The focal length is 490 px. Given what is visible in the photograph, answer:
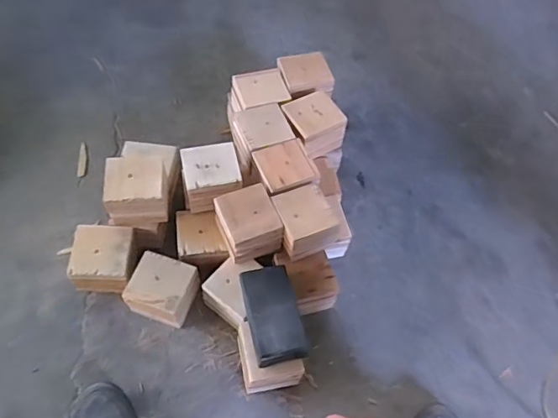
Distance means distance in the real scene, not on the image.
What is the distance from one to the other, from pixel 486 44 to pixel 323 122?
0.56m

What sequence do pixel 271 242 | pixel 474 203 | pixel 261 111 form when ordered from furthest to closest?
pixel 474 203 → pixel 261 111 → pixel 271 242

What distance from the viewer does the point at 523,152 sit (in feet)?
3.57

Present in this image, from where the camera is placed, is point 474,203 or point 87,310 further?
point 474,203

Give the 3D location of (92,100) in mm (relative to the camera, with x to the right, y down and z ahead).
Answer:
(-425, -248, 1127)

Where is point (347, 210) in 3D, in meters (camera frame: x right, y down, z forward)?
(0.138, 0.003, 0.994)

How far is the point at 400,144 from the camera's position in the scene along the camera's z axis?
1.08 m

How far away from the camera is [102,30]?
123.3cm

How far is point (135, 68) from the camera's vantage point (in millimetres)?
1188

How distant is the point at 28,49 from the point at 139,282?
27.97 inches

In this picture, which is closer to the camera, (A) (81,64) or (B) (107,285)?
(B) (107,285)

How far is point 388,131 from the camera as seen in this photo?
1.10m

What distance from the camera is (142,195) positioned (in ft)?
2.64

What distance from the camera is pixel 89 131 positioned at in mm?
1073

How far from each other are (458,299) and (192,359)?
0.49 meters

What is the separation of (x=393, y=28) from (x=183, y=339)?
0.95 m

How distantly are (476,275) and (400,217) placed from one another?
17.7 cm

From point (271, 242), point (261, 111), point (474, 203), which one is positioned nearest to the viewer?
point (271, 242)

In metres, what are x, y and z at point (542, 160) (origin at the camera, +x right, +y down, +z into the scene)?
(0.576, -0.106, 1.079)

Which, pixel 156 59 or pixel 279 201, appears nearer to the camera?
pixel 279 201

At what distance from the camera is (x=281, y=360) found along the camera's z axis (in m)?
0.73

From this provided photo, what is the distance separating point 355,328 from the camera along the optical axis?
0.85m

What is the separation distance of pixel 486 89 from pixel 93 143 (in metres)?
0.91
